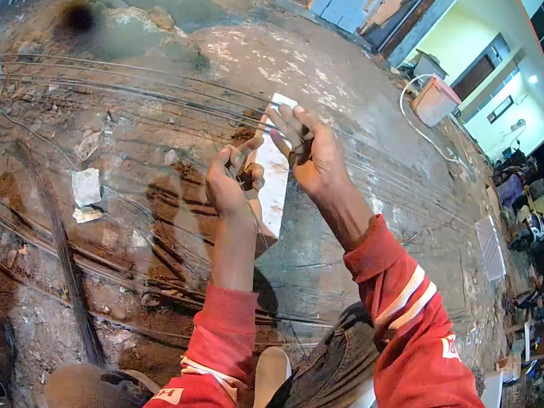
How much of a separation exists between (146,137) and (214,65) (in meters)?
0.725

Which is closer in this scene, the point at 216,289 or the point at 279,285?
the point at 216,289

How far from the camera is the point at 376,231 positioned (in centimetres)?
28.3

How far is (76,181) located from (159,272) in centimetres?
38.7

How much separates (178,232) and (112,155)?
1.218 ft

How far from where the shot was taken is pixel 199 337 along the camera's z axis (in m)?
0.288

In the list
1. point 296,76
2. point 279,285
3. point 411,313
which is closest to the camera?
point 411,313

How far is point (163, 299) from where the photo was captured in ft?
1.823

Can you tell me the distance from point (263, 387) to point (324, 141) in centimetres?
61.4

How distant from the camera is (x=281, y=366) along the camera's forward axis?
1.791 feet

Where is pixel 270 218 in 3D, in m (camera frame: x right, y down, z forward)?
(-0.004, 0.035, 0.571)

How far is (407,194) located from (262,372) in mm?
1312

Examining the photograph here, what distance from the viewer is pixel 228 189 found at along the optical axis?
0.298m

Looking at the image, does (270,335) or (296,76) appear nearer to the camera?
(270,335)

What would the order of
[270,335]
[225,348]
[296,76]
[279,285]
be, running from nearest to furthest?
[225,348]
[270,335]
[279,285]
[296,76]

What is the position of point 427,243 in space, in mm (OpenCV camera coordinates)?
(916, 228, 1185)

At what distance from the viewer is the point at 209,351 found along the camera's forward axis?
0.276 meters

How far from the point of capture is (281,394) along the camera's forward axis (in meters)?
0.393

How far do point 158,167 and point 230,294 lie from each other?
596 millimetres

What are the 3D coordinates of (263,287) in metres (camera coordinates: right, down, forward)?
(-0.025, 0.251, 0.694)

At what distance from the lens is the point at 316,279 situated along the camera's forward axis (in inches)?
30.69

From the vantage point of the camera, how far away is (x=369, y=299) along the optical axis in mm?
286

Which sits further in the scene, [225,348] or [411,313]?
[225,348]
